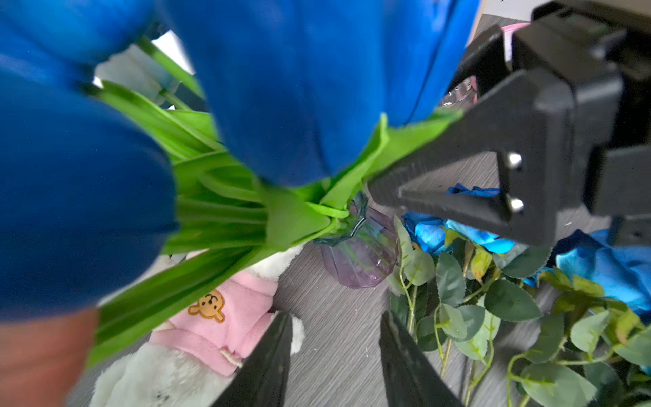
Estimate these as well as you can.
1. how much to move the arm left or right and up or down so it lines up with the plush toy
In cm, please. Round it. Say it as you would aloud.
Left fifteen centimetres, down sixteen centimetres.
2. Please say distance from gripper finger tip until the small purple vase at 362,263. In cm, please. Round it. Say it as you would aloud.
Thirteen centimetres.
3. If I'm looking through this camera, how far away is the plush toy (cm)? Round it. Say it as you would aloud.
Twenty-three centimetres.
